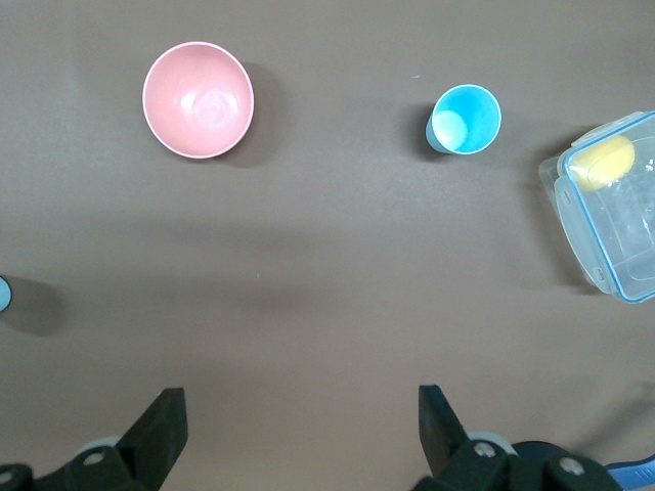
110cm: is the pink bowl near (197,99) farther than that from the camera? no
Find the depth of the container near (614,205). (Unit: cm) 46.9cm or so.
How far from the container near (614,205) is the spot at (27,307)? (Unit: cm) Just about 79.2cm.
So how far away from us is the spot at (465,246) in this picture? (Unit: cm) The spot at (465,246) sits about 53.4cm away.
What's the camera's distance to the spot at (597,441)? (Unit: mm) The spot at (597,441) sits about 563mm away.
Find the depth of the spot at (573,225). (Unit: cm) Estimated at 47.3cm.
